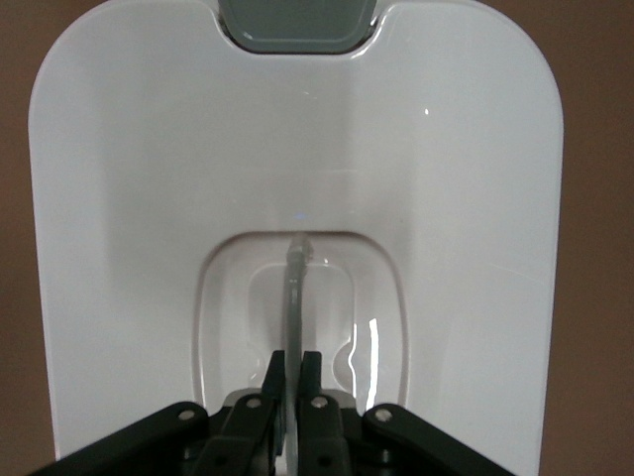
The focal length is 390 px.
Question: The grey clip at pixel (295,24) — depth in inches?
Answer: 6.1

Question: I need to know if the thin handle at pixel (294,288) is closer than 3.9 inches to the camera. Reply YES or NO.
Answer: NO

Question: How far into the scene is the spot at pixel (367,85), counting from the camera in inches?
Answer: 6.3

Question: Depth check: which is nearer the camera, the spot at pixel (361,420) or the spot at pixel (301,236)?
Answer: spot at pixel (361,420)

Question: Range to the spot at pixel (346,34) in inches?
Answer: 6.1

Question: How far is the spot at pixel (370,201) from me, looking through this camera in inches?
Answer: 6.6

Question: Measure the thin handle at pixel (294,288) to the grey clip at pixel (295,24), straight line. I need it in inches.
Answer: 4.3

